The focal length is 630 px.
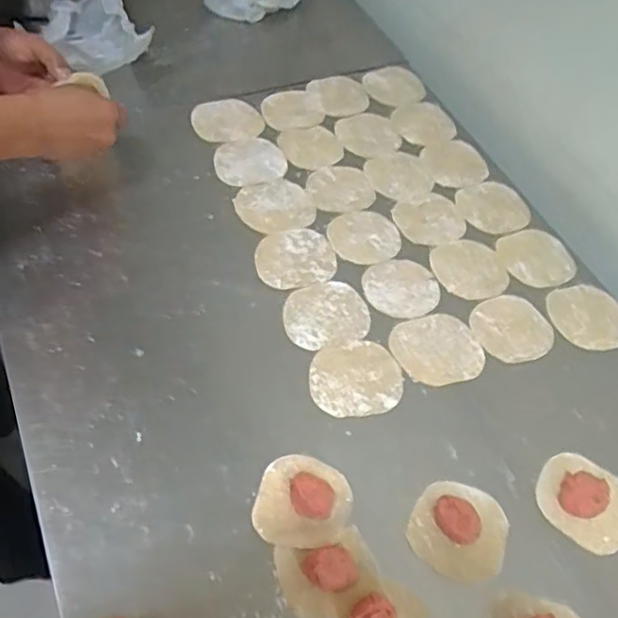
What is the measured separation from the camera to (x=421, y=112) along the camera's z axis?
827 millimetres

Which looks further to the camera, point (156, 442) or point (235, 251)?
point (235, 251)

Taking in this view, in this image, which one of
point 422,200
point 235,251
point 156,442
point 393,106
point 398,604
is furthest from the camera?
point 393,106

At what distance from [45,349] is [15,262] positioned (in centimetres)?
11.8

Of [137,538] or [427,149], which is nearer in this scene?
[137,538]

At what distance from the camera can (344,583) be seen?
480 millimetres

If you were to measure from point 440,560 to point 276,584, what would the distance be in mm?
131

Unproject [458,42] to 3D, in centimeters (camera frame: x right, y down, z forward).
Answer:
(30.3, -54.7, 137.3)

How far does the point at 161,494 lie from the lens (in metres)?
0.507

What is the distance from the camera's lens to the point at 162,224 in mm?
675

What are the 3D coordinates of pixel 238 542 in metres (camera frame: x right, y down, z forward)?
(-0.056, 0.185, 0.492)

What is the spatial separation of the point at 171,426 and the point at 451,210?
0.397 metres

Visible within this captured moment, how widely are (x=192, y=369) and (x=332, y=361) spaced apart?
0.132 m

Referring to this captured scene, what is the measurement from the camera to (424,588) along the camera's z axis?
19.43 inches

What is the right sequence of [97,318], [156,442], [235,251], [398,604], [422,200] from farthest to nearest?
[422,200]
[235,251]
[97,318]
[156,442]
[398,604]

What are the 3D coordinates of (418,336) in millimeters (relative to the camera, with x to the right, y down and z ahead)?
(107, 28, 639)

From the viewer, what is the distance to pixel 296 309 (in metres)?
0.634

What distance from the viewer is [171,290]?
0.629 metres

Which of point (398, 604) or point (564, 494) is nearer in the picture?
point (398, 604)

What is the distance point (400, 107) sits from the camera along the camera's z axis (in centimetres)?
82.4

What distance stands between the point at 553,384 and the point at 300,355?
0.774 ft

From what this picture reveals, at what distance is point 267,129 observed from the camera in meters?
0.767

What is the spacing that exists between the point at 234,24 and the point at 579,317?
56.4 centimetres
